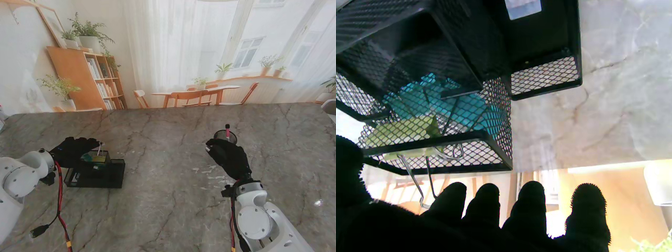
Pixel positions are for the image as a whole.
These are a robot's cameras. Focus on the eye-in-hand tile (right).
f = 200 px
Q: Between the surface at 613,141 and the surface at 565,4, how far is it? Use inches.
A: 9.6
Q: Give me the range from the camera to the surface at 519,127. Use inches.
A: 11.3
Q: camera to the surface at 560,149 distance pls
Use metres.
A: 0.357
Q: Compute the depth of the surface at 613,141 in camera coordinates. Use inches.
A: 12.7
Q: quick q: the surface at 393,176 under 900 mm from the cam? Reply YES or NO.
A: YES
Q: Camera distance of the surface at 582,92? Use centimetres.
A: 22.1
